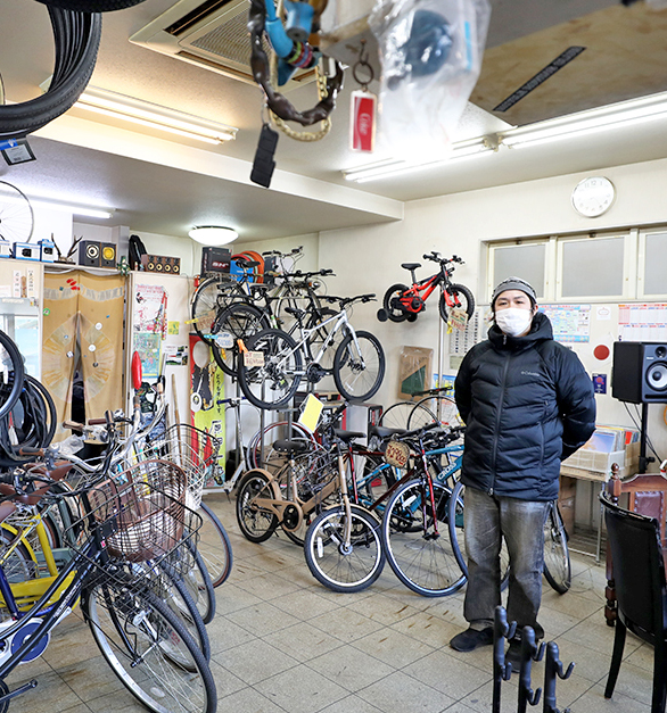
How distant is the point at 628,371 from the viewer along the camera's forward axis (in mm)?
4123

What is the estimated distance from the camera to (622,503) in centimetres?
296

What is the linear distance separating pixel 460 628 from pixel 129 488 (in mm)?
2003

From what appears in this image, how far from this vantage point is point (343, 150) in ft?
15.3

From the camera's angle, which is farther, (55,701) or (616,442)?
(616,442)

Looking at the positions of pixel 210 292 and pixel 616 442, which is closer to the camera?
pixel 616 442

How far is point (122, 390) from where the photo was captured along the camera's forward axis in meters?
5.37

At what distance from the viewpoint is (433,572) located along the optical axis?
12.5 ft

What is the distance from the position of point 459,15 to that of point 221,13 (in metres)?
2.36

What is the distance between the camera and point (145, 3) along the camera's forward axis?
263cm

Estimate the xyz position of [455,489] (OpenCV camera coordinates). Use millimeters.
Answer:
(718, 783, 3445)

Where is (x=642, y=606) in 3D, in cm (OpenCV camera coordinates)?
(113, 91, 216)

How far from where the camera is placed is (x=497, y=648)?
1729 millimetres

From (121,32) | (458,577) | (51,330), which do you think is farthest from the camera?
(51,330)

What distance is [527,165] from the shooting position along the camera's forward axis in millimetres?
4876

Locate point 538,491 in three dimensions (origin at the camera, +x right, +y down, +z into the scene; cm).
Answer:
(91, 60, 261)

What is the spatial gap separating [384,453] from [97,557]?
2.12 m

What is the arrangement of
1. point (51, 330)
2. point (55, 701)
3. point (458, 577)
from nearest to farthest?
point (55, 701)
point (458, 577)
point (51, 330)

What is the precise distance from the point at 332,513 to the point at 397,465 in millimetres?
490

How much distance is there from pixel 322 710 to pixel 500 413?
1447mm

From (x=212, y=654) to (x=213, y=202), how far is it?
4.48m

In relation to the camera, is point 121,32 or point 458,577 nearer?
point 121,32

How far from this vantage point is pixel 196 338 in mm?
5581
